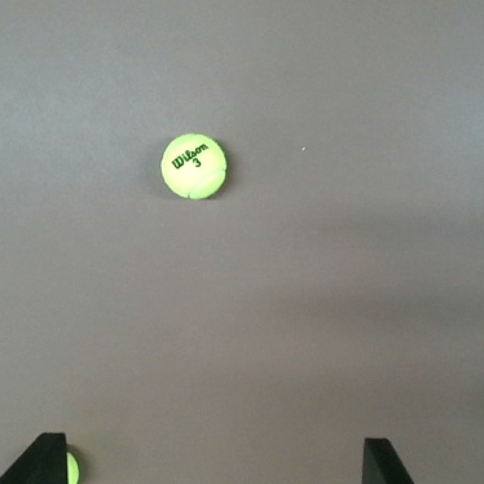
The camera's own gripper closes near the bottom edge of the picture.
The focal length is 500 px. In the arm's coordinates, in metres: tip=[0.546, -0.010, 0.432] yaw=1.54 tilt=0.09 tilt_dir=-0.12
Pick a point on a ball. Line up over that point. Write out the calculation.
Ball: pixel (193, 166)
Going straight down, the gripper lands at: (241, 264)
Error right in the image ≈ -0.044 m
Error up in the image ≈ 0.112 m
Image right, in the arm's axes = (cos(yaw), sin(yaw)) = (cos(1.54), sin(1.54)) = (0.031, 1.000)
Image up, in the arm's axes = (-sin(yaw), cos(yaw)) = (-1.000, 0.031)
Move = error right × image right + error up × image up = -0.044 × (0.031, 1.000) + 0.112 × (-1.000, 0.031) = (-0.113, -0.041) m
Goal = tip + move = (0.546, -0.010) + (-0.113, -0.041) = (0.433, -0.051) m
Distance to move = √((-0.113)² + (-0.041)²) = 0.120 m
Lined up before moving (within 0.02 m)? 0.120 ≥ 0.02, so no
